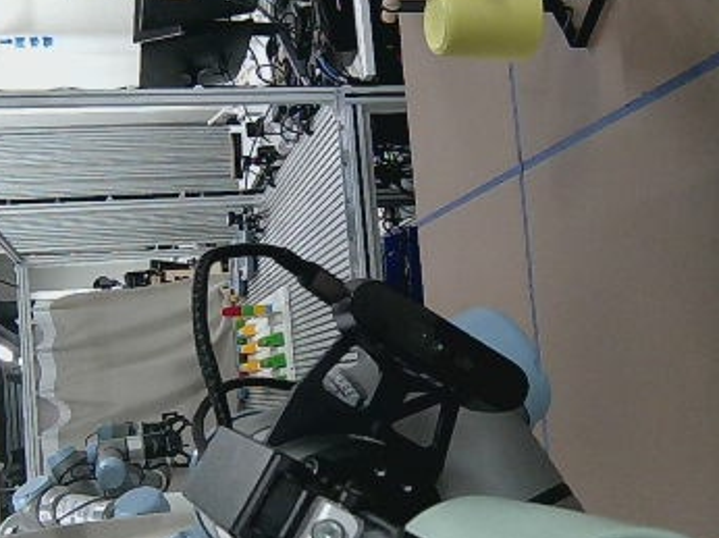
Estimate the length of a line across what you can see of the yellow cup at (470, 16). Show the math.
Real size ≈ 10.1 cm
Opposite edges: (424, 16), (543, 16)
Apparent size = 543 − 424 = 119 px
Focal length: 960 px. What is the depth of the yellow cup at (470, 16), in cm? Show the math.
Depth = focal length × real size / apparent size = 960 × 10.1 / 119 = 81.5 cm
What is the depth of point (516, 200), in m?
1.082
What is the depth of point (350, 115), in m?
2.083
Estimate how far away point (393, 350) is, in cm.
40.4
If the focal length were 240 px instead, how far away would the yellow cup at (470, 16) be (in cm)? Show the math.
Depth = focal length × real size / apparent size = 240 × 10.1 / 119 = 20.4 cm
